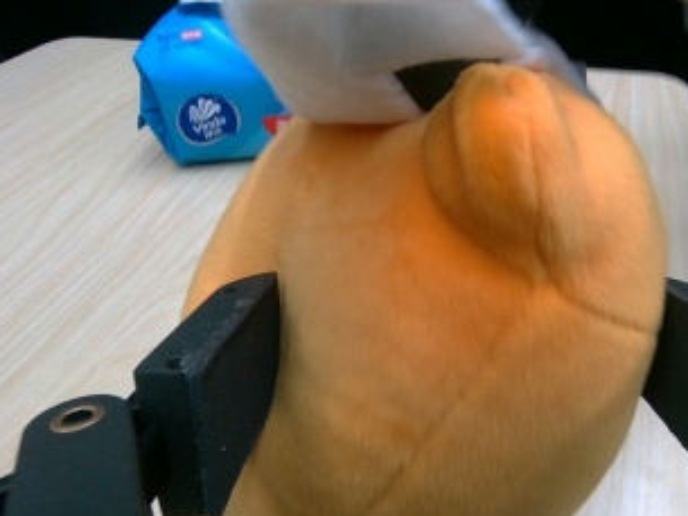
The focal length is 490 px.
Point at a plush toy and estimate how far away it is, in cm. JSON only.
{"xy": [450, 224], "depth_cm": 7.4}
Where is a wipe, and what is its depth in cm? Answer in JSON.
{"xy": [210, 107], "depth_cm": 27.7}
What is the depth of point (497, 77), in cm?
8.3
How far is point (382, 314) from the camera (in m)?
0.07
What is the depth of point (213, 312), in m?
0.07
